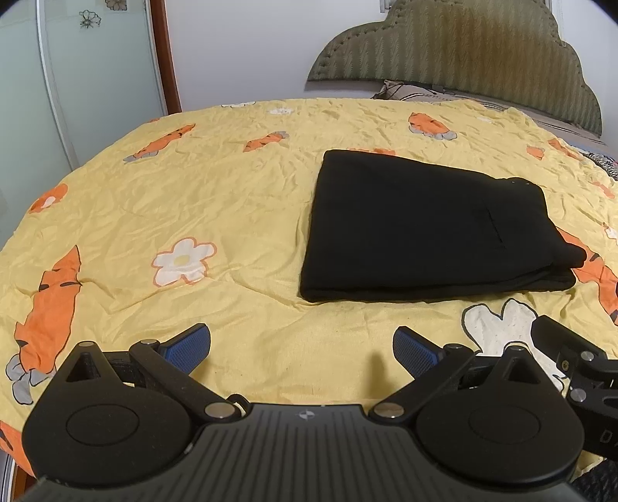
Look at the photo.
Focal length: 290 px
(1) Need the closer of the yellow bedspread seen at <232, 201> and pixel <361, 111> to the camera.
(A) the yellow bedspread seen at <232, 201> (B) pixel <361, 111>
Solution: (A)
(2) Does the gap between the lens and pixel <488, 284> exceed 84 mm?
(A) No (B) Yes
Solution: (B)
(3) Could you work out the distance between the yellow bedspread seen at <232, 201> and pixel <361, 111>?
(A) 449 mm (B) 270 mm (C) 1240 mm (D) 746 mm
Solution: (A)
(4) Is distance camera to pixel <447, 319> smaller than 300 mm?
(A) Yes (B) No
Solution: (A)
(5) Give me the depth of pixel <187, 60>.
(A) 831 mm (B) 591 mm (C) 1640 mm (D) 1167 mm
Solution: (D)
